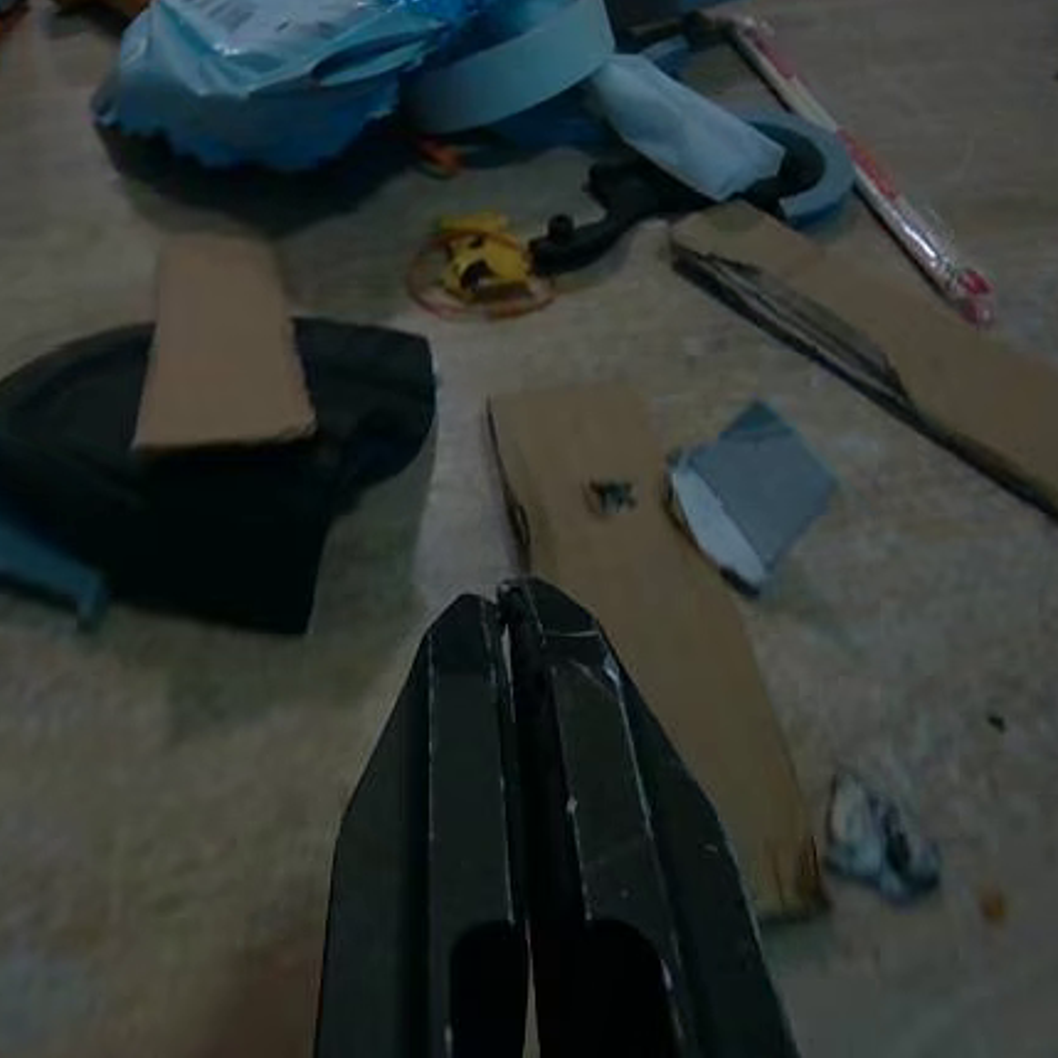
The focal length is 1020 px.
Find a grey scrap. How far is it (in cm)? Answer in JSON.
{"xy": [876, 847], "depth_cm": 19.5}
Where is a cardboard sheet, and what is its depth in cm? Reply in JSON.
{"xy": [625, 558], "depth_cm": 24.0}
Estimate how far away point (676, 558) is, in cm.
24.0
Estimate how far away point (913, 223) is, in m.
0.332
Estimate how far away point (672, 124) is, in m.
0.344
